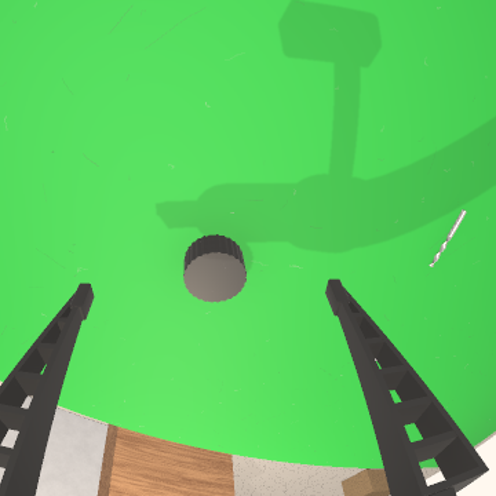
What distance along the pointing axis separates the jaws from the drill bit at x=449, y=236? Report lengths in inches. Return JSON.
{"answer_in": 3.4}
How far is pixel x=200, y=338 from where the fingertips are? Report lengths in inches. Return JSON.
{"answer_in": 6.0}
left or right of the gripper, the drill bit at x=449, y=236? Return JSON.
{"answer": "right"}
